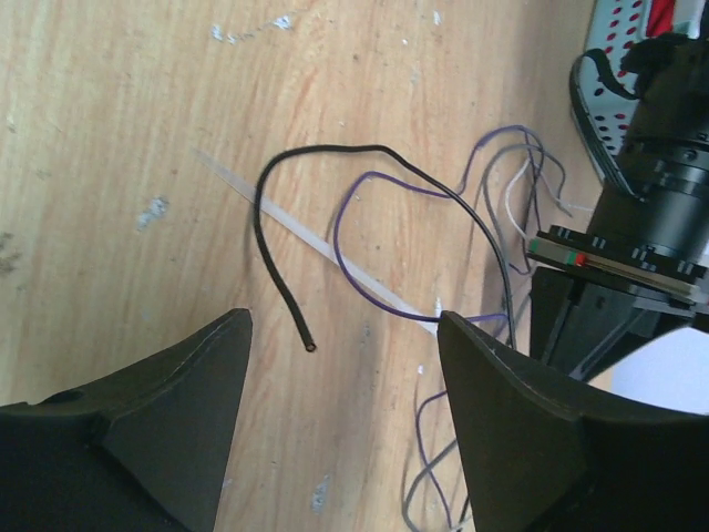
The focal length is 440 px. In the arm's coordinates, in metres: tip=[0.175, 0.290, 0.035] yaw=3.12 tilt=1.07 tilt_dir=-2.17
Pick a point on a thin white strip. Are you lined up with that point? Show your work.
Thin white strip: at (242, 187)
Where the gripper would land if it went straight down: (289, 312)
Error right in the picture ≈ -0.021 m
Error up in the picture ≈ 0.047 m
Picture right, in the arm's axes = (cos(yaw), sin(yaw)) = (cos(3.12), sin(3.12)) = (-1.000, 0.022)
Picture up, in the arm's axes = (-sin(yaw), cos(yaw)) = (-0.022, -1.000)
Move = error right × picture right + error up × picture up = -0.021 × (-1.000, 0.022) + 0.047 × (-0.022, -1.000) = (0.020, -0.047) m
Target = tip + move = (0.175, 0.290) + (0.020, -0.047) = (0.195, 0.243) m
Length of the move = √(0.020² + (-0.047)²) = 0.051 m
Lined up (within 0.02 m)? 0.051 ≥ 0.02, so no
